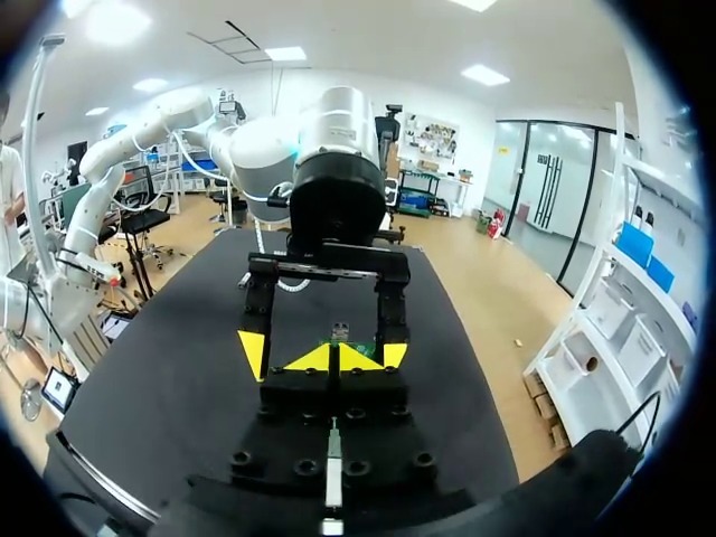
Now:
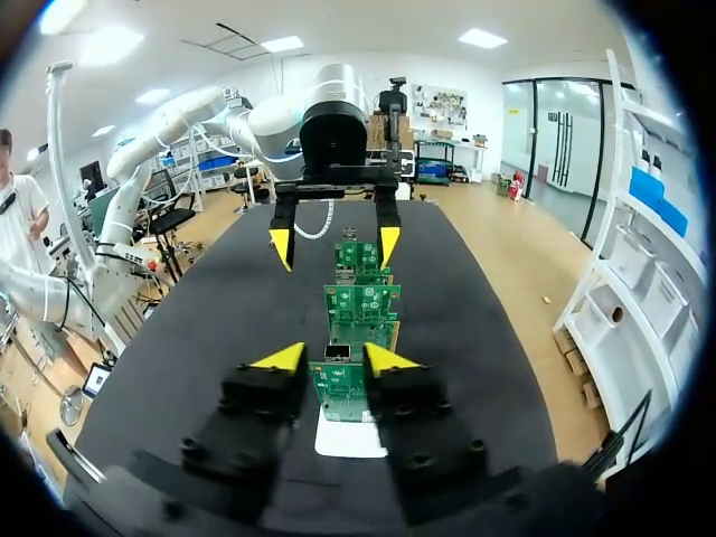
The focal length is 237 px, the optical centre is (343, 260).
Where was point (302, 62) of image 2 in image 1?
[303, 75]
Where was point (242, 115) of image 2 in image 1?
[226, 130]
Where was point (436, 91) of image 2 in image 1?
[429, 122]
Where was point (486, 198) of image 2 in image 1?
[464, 234]
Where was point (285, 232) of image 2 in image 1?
[258, 336]
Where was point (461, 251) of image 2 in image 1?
[447, 313]
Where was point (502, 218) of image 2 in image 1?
[479, 257]
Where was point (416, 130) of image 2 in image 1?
[403, 159]
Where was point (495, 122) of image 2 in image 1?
[483, 159]
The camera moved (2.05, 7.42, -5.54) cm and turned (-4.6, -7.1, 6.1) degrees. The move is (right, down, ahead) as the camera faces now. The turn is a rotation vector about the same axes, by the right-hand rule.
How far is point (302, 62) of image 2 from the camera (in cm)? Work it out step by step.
In image 1: (303, 75)
Lens distortion: too large to triangulate
Depth by eye ≈ 293.2 cm
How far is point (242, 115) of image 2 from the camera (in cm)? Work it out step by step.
In image 1: (226, 130)
Lens distortion: too large to triangulate
Depth by eye ≈ 46.1 cm
